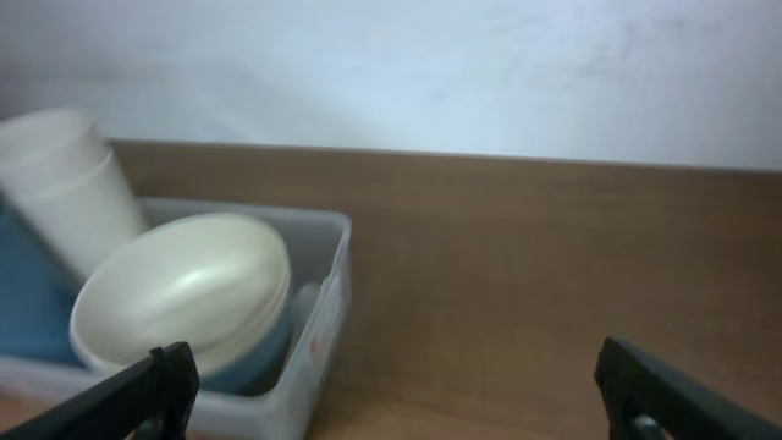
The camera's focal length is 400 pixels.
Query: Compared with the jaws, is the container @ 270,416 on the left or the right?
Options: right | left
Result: left
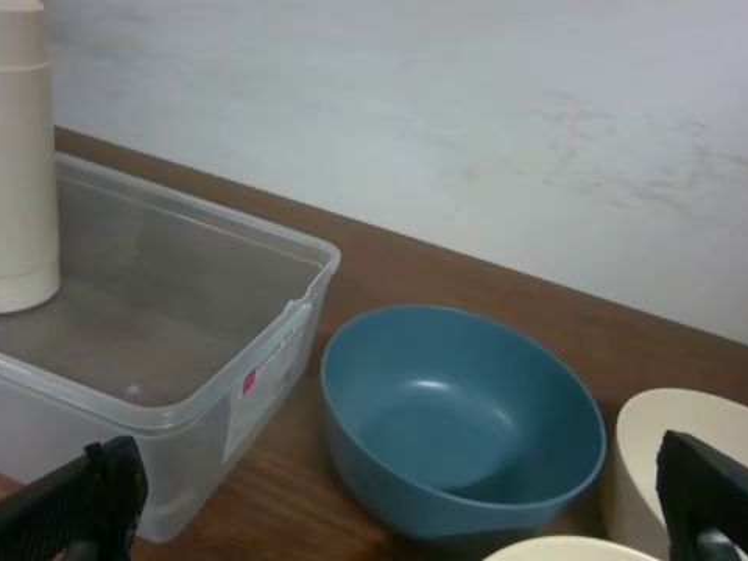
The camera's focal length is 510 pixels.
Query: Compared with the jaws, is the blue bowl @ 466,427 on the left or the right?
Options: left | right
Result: right
